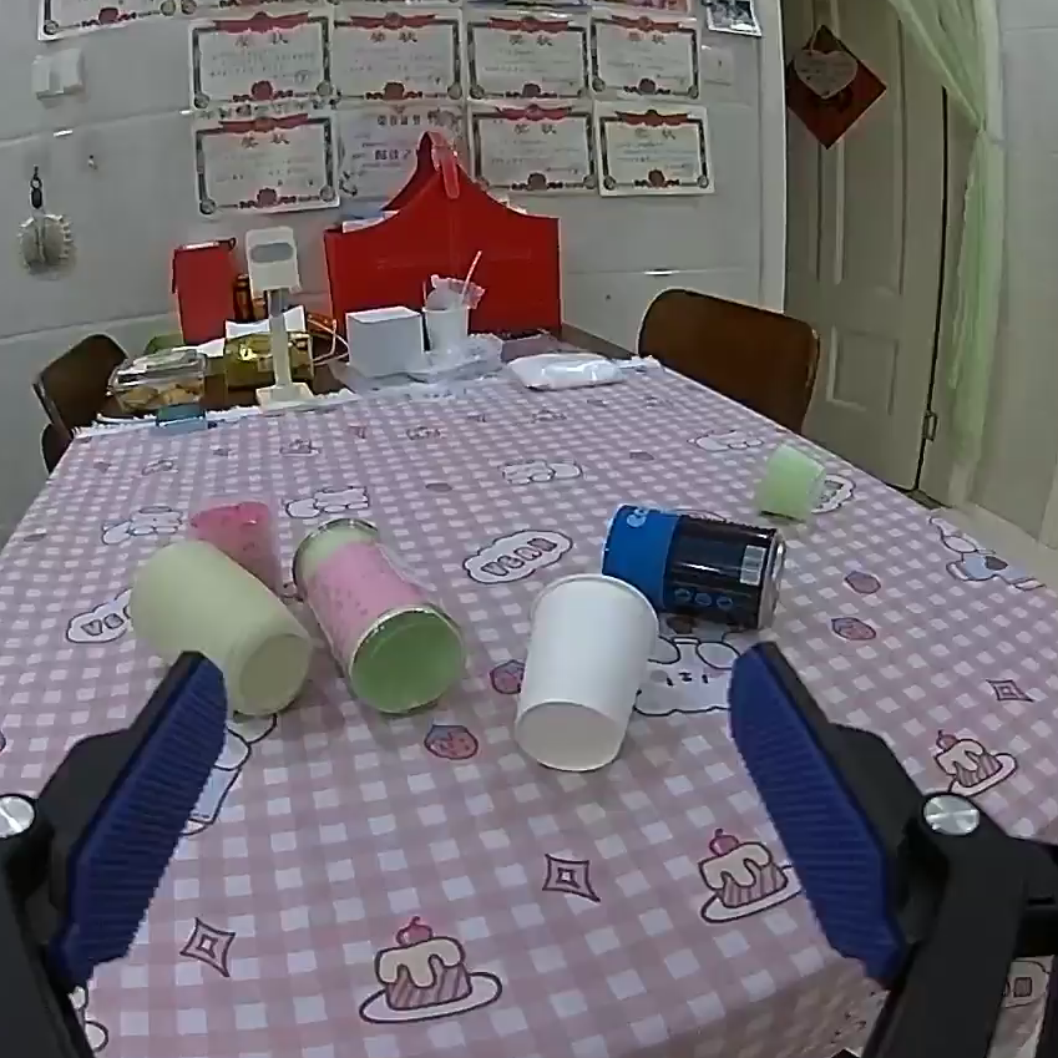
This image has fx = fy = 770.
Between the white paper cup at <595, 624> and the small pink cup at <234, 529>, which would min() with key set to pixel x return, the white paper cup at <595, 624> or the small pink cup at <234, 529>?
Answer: the small pink cup
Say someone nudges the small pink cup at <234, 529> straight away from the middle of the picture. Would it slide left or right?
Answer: left
